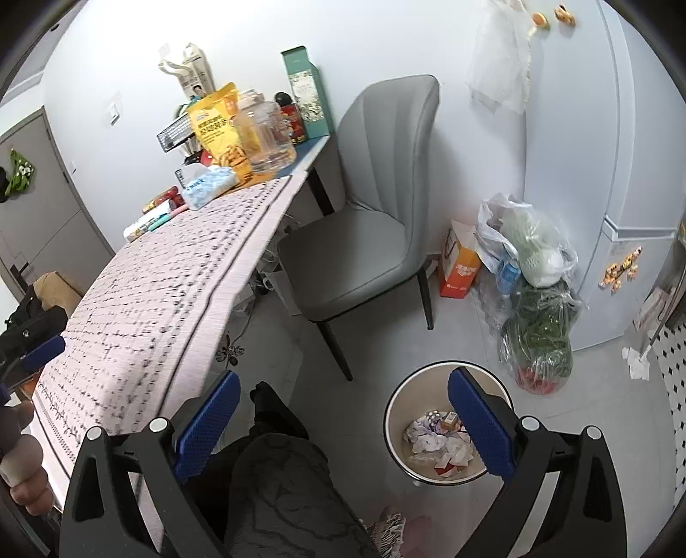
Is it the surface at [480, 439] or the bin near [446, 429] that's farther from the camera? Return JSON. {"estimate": "bin near [446, 429]"}
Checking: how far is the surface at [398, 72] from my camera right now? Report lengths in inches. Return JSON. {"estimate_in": 26.6}
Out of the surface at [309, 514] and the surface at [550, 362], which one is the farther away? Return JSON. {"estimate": "surface at [550, 362]"}
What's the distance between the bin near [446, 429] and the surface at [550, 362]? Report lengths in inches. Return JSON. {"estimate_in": 16.7}
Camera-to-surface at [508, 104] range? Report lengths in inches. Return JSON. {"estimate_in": 26.9}
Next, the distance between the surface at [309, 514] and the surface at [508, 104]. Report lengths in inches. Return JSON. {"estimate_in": 51.6}
